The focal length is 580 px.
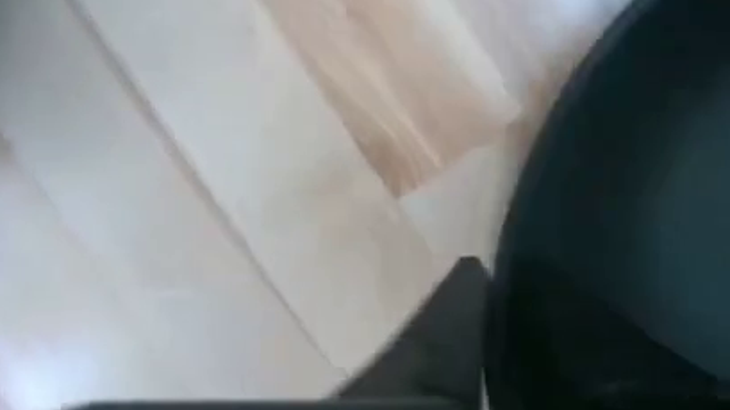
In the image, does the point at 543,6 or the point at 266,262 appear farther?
the point at 266,262

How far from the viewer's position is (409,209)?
0.163m

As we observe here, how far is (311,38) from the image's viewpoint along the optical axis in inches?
6.36

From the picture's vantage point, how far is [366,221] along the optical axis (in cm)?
16.6

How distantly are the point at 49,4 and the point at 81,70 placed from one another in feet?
0.068

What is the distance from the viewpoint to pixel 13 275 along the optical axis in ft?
0.621

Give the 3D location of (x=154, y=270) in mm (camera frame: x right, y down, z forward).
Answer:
(-61, 19, 180)

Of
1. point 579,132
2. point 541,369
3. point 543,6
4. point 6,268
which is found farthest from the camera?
point 6,268

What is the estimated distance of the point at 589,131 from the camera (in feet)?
0.396

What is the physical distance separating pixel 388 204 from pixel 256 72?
5.3cm

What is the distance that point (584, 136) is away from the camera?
121 millimetres

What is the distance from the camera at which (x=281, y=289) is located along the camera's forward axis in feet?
0.570

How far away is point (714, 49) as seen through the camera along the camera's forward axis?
0.120m

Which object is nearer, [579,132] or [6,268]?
[579,132]

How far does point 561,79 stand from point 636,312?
6.3 centimetres

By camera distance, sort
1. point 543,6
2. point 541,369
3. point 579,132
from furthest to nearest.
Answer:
point 543,6 > point 579,132 > point 541,369

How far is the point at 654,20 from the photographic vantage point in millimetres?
114

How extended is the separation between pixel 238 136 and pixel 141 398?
8.6cm

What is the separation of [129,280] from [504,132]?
0.390ft

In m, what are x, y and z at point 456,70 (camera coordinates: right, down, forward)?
(0.025, -0.037, 0.155)

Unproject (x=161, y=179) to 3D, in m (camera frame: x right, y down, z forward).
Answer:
(-0.058, -0.008, 0.176)

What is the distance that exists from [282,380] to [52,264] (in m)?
0.078

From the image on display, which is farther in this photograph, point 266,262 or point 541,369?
point 266,262
